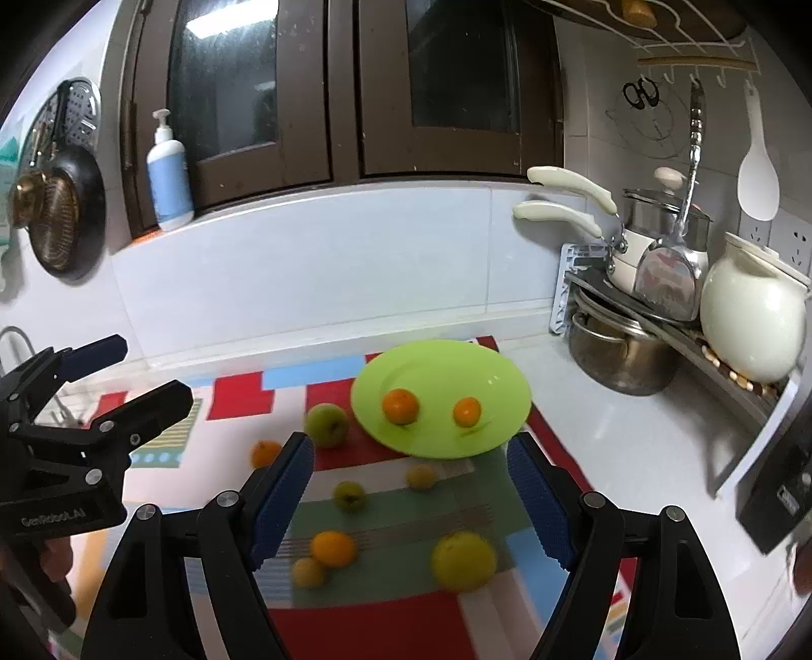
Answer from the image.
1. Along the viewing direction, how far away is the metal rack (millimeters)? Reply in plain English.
Seen from the camera, the metal rack lies at a depth of 284 millimetres.
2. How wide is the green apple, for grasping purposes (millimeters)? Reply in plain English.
The physical width of the green apple comes out to 49 millimetres.
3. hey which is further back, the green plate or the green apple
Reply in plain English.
Depth comparison of the green plate and the green apple: the farther is the green plate.
